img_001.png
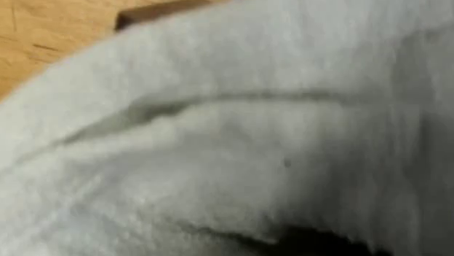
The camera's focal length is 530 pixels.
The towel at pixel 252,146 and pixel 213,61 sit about 0.021 meters from each other.
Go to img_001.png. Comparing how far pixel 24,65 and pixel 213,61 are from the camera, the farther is pixel 24,65.
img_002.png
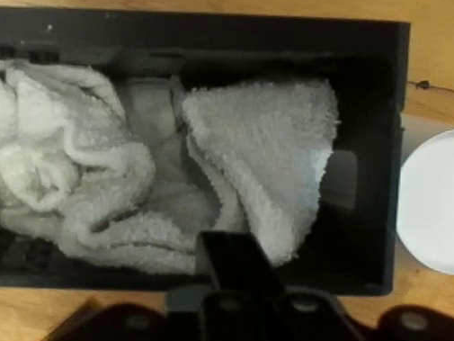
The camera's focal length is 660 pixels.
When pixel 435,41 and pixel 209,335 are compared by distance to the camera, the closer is pixel 209,335.
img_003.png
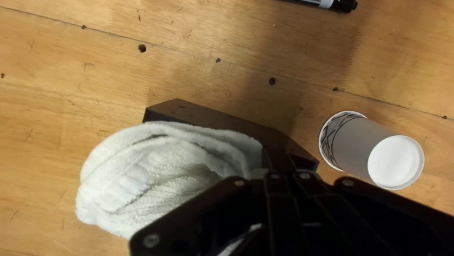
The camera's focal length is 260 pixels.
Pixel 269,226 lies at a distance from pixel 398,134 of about 0.206 meters.
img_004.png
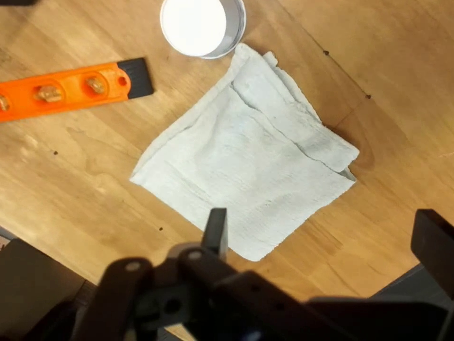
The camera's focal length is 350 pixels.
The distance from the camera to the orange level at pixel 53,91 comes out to 0.402 meters.
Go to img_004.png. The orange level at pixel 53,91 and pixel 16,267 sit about 0.692 meters from each other.
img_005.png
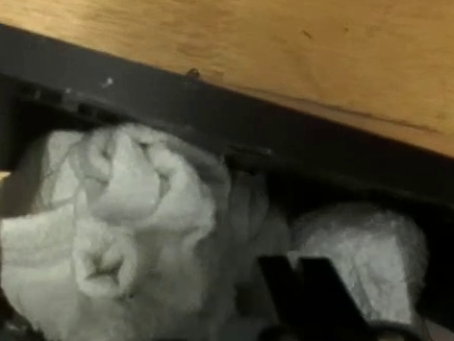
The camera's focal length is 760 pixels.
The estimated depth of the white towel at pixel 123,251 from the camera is 0.191 meters.
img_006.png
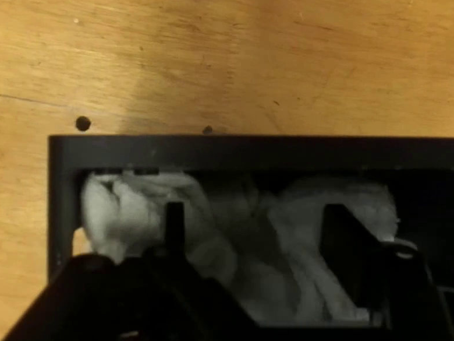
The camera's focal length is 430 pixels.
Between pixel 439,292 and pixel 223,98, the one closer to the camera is pixel 439,292.
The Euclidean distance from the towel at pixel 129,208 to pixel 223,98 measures 0.133 meters.
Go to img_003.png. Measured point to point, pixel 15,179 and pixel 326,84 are 0.407 meters apart.
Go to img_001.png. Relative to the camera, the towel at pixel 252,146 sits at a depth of 0.124 meters.
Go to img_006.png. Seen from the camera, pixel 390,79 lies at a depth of 0.285 meters.
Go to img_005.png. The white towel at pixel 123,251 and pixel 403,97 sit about 0.153 meters from each other.
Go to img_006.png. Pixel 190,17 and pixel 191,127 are 0.069 meters apart.
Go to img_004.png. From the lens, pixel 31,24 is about 0.381 meters away.
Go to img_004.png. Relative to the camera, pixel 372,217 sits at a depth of 0.433 meters.
